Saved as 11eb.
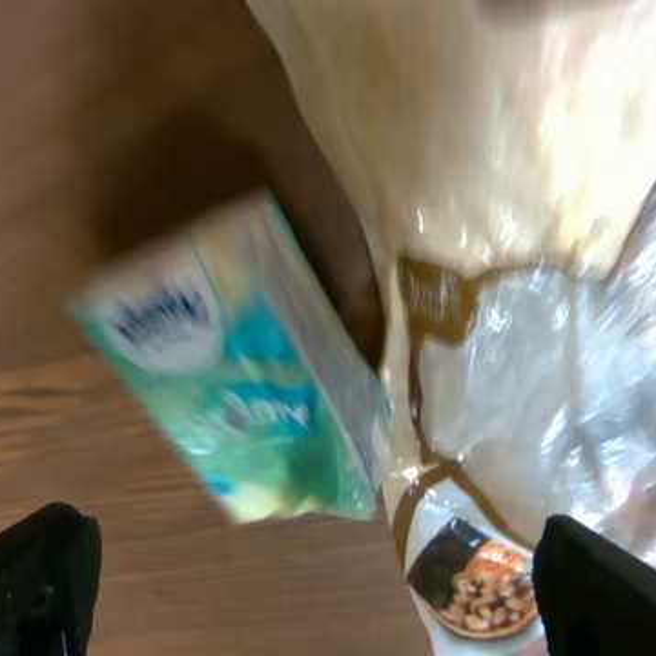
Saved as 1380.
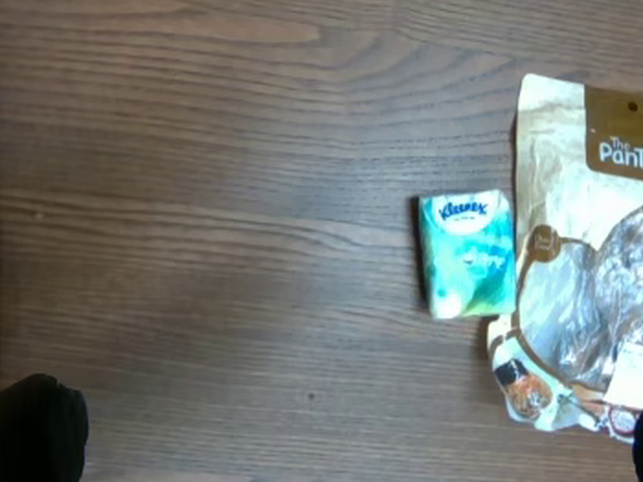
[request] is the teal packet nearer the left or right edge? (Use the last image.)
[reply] right
